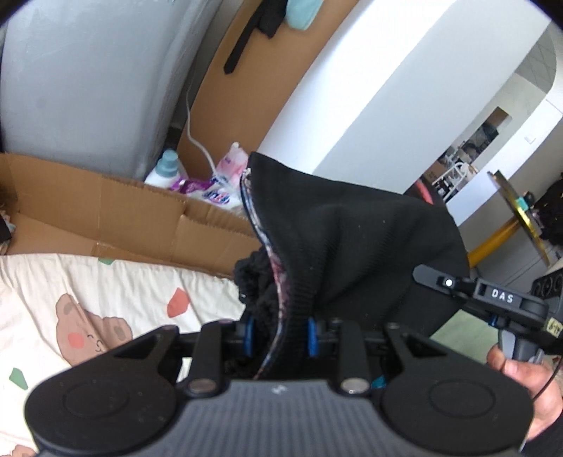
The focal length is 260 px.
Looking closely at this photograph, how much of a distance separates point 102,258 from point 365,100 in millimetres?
699

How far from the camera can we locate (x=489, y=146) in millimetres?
2394

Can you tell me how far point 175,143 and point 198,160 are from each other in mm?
97

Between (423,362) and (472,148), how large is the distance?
3979 millimetres

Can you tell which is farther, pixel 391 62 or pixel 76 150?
pixel 76 150

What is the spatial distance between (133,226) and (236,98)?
0.459 meters

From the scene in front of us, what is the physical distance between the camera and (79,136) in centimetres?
45.2

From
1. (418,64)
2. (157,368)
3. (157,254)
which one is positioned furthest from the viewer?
(157,254)

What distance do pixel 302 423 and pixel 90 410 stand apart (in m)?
0.050

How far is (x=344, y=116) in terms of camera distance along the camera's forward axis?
0.431m

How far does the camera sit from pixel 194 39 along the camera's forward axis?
0.386 m

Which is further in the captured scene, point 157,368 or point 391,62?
point 391,62

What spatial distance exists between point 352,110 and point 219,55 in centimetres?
43.0

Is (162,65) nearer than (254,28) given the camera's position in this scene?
Yes

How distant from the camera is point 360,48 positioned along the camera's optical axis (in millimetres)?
398

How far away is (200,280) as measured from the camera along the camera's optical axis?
673 mm

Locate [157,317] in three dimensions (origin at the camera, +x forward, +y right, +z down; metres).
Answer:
(0.561, -0.289, 0.163)

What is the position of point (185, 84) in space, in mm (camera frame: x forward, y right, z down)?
(580, -255, -451)

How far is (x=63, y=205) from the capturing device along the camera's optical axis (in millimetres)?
556

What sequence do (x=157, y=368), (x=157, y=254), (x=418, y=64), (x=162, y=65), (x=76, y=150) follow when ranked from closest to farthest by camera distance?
(x=157, y=368) → (x=418, y=64) → (x=162, y=65) → (x=76, y=150) → (x=157, y=254)

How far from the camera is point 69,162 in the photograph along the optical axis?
489 millimetres

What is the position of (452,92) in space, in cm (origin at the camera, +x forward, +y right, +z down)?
(33.9, 32.3, -29.3)

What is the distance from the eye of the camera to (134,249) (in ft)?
2.166
